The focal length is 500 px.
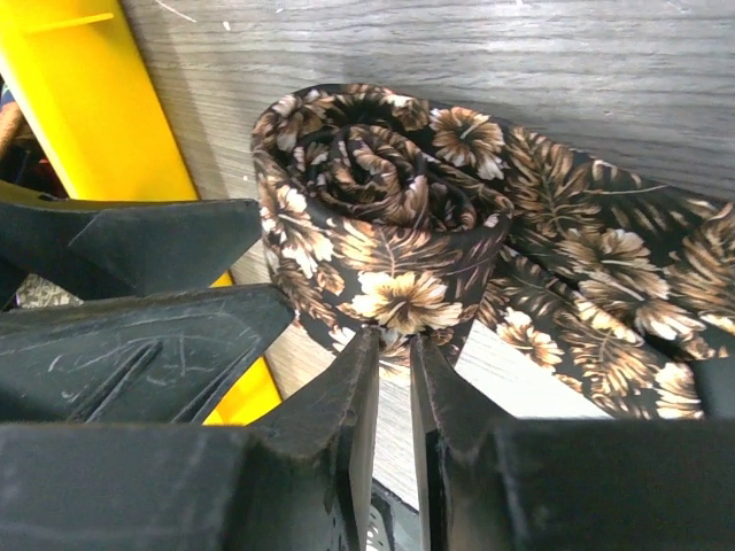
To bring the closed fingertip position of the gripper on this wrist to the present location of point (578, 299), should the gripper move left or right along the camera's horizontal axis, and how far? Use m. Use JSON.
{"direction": "right", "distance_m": 0.052}

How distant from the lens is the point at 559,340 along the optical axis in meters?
0.150

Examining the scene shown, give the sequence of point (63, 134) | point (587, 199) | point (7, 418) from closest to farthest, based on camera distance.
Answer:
point (587, 199) → point (7, 418) → point (63, 134)

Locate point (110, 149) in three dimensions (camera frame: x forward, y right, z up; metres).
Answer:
(0.257, -0.128, 0.063)

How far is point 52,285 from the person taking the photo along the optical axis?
0.707 ft

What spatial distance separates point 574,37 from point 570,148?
2.5cm

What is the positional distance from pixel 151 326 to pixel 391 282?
0.213 ft

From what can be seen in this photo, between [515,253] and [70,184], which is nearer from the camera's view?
[515,253]

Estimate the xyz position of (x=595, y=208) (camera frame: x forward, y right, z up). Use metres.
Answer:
(0.112, 0.053, 0.016)

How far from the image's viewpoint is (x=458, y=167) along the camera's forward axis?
0.462 ft

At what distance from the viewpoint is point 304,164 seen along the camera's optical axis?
0.135 m

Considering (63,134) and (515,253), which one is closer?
(515,253)

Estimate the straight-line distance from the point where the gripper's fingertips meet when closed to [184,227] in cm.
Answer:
10.4

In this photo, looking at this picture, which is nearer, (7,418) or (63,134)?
(7,418)

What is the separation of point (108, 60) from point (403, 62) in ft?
0.567

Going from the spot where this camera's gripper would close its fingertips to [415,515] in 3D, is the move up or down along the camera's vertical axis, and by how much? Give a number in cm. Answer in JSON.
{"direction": "down", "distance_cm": 14.2}

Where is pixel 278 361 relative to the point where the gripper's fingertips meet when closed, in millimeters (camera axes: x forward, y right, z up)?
(208, -70, -41)

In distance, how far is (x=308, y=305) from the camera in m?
0.147

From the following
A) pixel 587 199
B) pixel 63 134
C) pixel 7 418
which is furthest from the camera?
pixel 63 134

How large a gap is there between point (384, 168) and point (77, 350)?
0.300 feet

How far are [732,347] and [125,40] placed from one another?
11.18 inches

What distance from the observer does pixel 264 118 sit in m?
0.140

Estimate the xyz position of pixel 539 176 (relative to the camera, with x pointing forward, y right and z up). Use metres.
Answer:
(0.122, 0.043, 0.025)

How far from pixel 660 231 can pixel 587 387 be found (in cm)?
6.7

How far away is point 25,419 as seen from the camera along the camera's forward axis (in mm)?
135

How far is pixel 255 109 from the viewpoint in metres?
0.217

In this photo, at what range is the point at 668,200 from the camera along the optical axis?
0.098m
